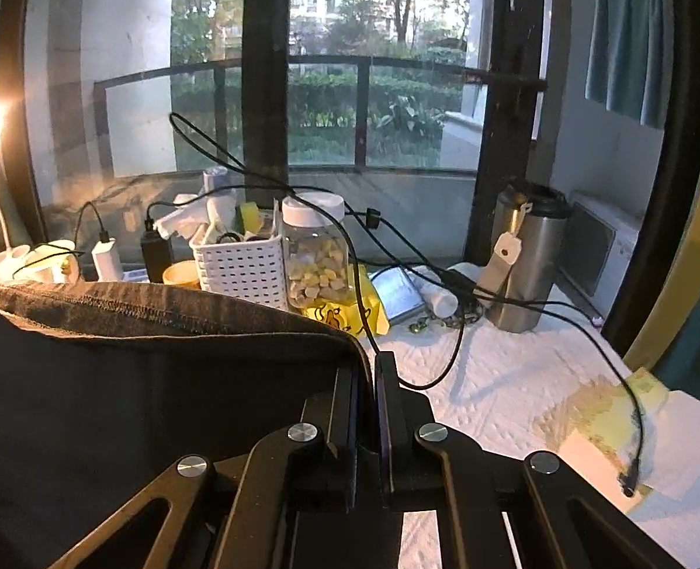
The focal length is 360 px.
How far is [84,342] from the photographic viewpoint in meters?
0.120

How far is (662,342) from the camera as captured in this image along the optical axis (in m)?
0.566

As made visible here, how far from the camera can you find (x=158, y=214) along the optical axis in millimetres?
422

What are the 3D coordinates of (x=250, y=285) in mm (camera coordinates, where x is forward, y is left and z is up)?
(374, 106, -1)

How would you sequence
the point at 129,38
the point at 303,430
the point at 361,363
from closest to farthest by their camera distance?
the point at 303,430 < the point at 361,363 < the point at 129,38

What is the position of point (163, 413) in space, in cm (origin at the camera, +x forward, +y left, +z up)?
(11.8, 7.1, -5.0)

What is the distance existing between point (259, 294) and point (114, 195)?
321 millimetres

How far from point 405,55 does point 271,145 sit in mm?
225

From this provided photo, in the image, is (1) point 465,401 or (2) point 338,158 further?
(2) point 338,158

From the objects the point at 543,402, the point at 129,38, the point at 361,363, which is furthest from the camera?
the point at 129,38

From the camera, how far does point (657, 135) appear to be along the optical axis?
3.265 feet

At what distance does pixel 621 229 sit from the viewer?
1452 mm

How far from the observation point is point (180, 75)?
0.406 m

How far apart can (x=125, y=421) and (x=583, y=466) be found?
0.299 metres

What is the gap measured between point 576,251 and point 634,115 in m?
1.022

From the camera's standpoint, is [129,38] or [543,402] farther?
[129,38]

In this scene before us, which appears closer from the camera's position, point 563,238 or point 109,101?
point 563,238

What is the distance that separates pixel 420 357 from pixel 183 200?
1.112ft

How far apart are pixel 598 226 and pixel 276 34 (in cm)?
192.7

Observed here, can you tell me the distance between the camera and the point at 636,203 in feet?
4.692

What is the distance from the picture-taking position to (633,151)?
129.7 cm

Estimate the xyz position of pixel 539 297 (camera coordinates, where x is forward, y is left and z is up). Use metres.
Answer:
(0.366, -0.212, -0.017)

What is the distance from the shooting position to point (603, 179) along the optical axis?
170.4cm
